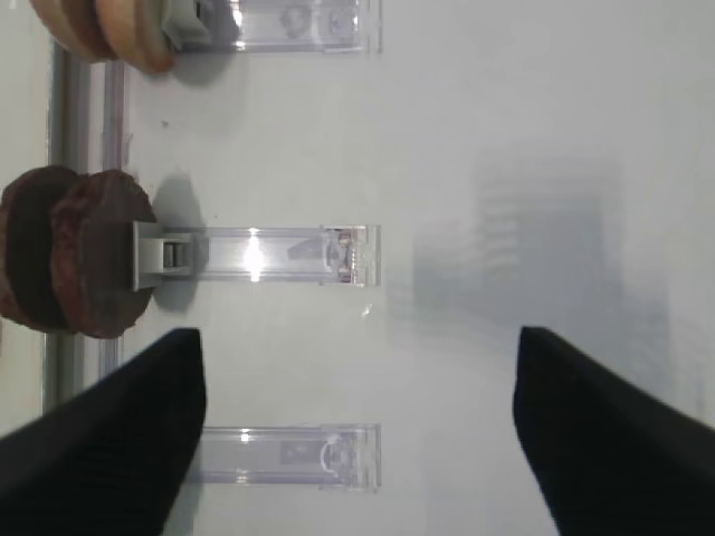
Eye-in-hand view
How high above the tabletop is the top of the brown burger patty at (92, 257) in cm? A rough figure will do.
9 cm
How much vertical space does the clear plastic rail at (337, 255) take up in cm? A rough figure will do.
4 cm
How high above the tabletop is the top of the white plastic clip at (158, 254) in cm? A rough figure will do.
4 cm
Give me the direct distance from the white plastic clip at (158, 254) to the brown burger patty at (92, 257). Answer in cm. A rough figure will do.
5 cm
